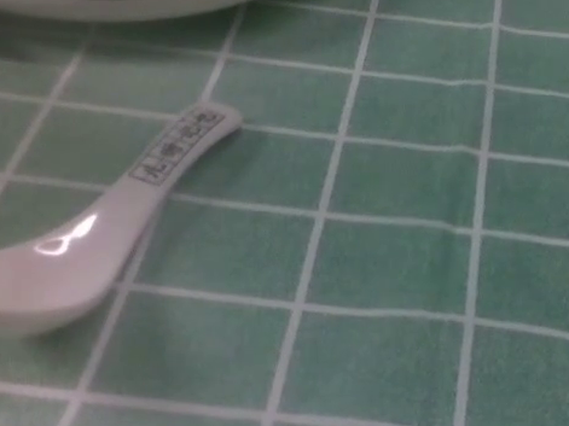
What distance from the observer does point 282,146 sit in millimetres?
362

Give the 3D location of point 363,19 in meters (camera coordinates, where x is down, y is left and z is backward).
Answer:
(-0.073, -0.030, -0.419)

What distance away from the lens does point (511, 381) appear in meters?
0.284

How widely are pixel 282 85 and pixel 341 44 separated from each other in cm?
3.4

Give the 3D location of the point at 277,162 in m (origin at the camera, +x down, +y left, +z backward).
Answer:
(-0.016, 0.002, -0.356)

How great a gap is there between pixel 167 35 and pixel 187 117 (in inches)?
2.45

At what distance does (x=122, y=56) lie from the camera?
400 mm

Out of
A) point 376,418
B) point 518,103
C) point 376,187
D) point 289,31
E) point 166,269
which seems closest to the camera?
point 376,418

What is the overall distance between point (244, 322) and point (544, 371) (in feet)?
0.270

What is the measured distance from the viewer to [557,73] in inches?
15.48

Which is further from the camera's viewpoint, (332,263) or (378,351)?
(332,263)

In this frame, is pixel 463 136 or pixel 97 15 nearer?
pixel 463 136

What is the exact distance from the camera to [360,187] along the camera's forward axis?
0.345 meters

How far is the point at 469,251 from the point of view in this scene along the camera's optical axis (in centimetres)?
32.3

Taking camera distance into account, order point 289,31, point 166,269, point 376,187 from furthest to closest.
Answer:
point 289,31 → point 376,187 → point 166,269

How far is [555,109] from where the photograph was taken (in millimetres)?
376

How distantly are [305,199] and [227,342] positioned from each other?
0.204 ft

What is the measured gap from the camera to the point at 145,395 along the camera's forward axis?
0.935ft

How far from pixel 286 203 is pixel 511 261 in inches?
2.82

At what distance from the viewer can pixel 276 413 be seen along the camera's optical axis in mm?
278

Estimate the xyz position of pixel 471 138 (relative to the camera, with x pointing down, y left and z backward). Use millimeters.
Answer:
(-25, -62, -364)
